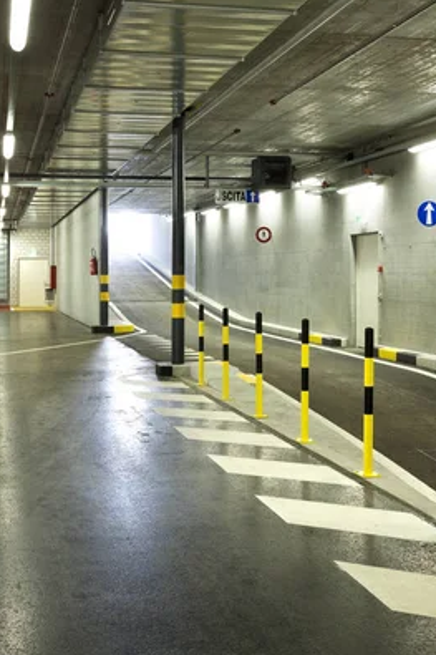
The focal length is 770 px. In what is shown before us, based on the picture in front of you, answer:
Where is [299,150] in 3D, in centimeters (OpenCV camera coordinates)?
(182, -398, 1706)

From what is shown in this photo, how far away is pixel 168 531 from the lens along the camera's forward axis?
16.0ft

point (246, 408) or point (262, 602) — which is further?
point (246, 408)

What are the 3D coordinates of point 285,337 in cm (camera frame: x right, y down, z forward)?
(178, 25, 2029)

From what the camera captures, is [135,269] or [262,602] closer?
[262,602]

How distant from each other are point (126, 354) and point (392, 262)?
5.53m

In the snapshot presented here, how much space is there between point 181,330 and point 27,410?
137 inches

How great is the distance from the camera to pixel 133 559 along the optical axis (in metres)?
4.44

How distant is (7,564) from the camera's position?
4.37 metres

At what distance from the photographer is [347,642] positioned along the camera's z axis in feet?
11.3

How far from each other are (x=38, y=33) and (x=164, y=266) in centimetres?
2970

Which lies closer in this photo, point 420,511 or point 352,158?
point 420,511

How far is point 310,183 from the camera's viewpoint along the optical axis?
18544 millimetres

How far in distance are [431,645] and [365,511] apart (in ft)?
6.05

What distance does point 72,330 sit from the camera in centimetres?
2178

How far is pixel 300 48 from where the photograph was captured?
365 inches

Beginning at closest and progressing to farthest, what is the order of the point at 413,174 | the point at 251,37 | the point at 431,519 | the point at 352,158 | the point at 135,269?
1. the point at 431,519
2. the point at 251,37
3. the point at 413,174
4. the point at 352,158
5. the point at 135,269

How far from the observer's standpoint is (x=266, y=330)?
21.7 m

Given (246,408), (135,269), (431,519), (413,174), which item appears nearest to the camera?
(431,519)

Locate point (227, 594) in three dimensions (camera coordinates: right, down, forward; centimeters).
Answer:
(5, 132, 396)

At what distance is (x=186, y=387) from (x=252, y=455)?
4183 millimetres

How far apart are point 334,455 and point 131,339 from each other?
12506mm

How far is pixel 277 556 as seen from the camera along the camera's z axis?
4.48m
